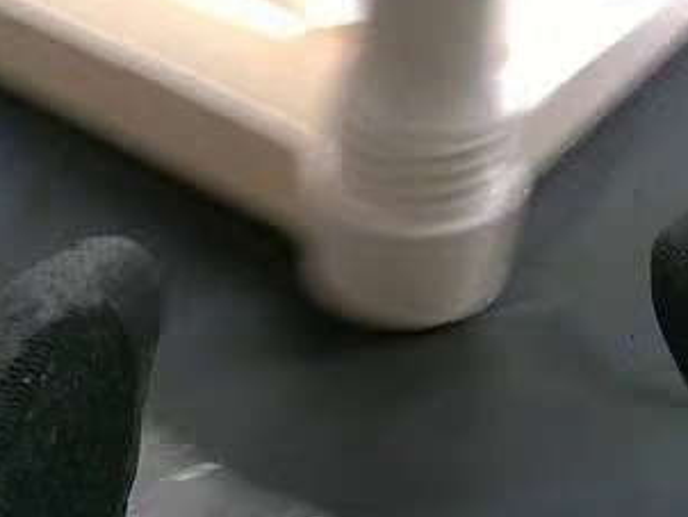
So how far away from us is point (486, 411) in this picture? In centimetres, please. -> 25.4
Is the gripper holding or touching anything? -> No, the gripper's dark fingers are apart with nothing held between them.
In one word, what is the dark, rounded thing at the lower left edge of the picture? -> Finger
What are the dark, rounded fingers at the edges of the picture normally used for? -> Gripping objects
Which is at a greater distance from the camera, point (110, 406) or point (550, 392)? -> point (550, 392)
If I'm looking through this camera, how far away is the spot at (424, 222)? In centimetres, please. -> 25.9
